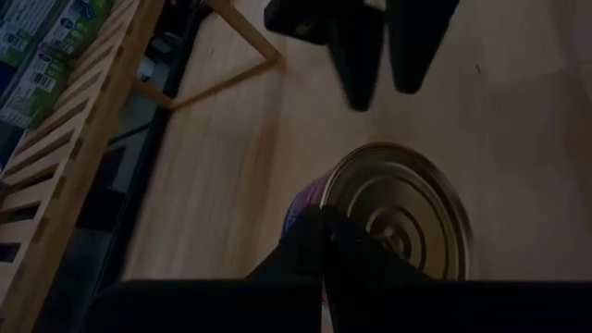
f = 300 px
measured depth of the spot at pixel (307, 106) ... 33 cm
measured depth of the tin at (398, 212) ... 14 cm
measured depth of the spot at pixel (377, 129) ... 26 cm
measured depth of the spot at pixel (230, 102) ... 43 cm
measured depth of the spot at pixel (353, 247) ... 7 cm
measured depth of the spot at pixel (502, 155) ... 19 cm
the spot at pixel (466, 25) distance from lens ... 25 cm
